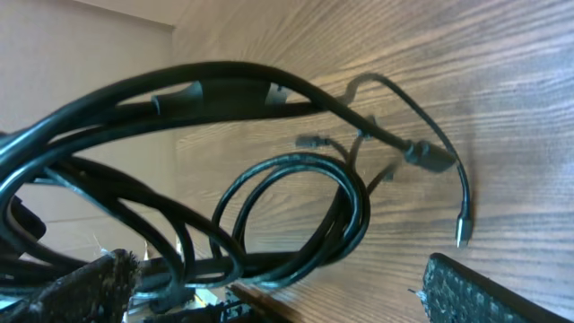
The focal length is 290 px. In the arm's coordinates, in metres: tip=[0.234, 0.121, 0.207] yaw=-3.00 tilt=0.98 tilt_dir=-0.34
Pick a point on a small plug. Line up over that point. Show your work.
Small plug: at (308, 142)
Where the gripper would land: (507, 200)
Offset right in the picture ~ -0.243 m
Offset up in the picture ~ 0.050 m
Picture right, in the arm's axes = (cos(yaw), sin(yaw)) = (cos(-3.00), sin(-3.00)) = (-0.990, -0.141)
Picture up, in the arm's axes = (-sin(yaw), cos(yaw)) = (0.141, -0.990)
Move = offset right * picture right + offset up * picture up = -0.243 * (-0.990, -0.141) + 0.050 * (0.141, -0.990) = (0.248, -0.015) m
Target = tip + move = (0.234, 0.121) + (0.248, -0.015) = (0.482, 0.106) m
Distance to move = sqrt(0.248**2 + (-0.015)**2) = 0.248 m
Already lined up (within 0.02 m)? 0.248 >= 0.02, so no
